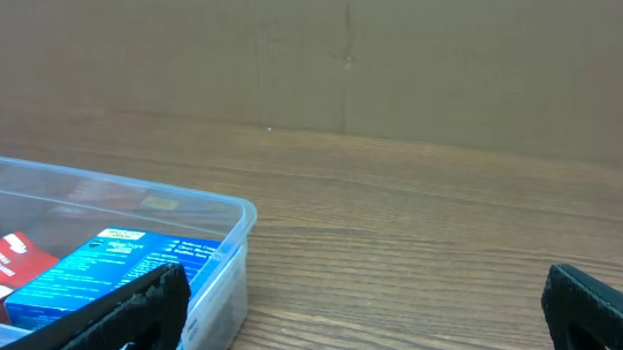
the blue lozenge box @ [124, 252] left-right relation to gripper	left
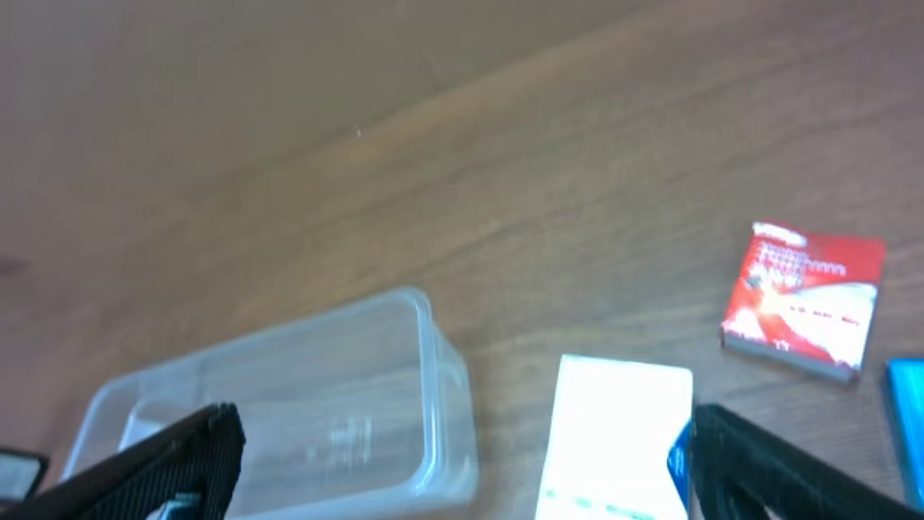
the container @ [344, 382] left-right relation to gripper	left
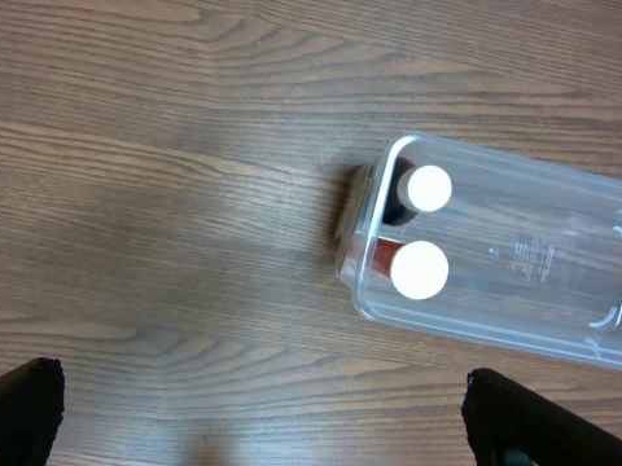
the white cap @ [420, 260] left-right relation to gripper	right
